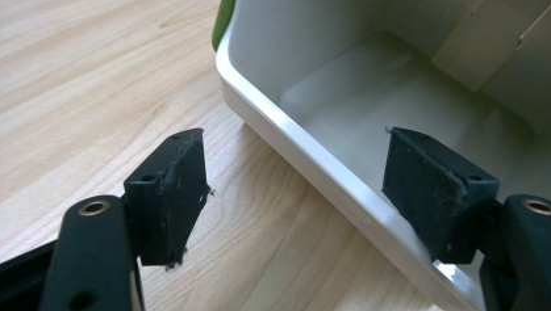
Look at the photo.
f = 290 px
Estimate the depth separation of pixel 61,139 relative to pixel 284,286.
Roughly 2.9 cm.
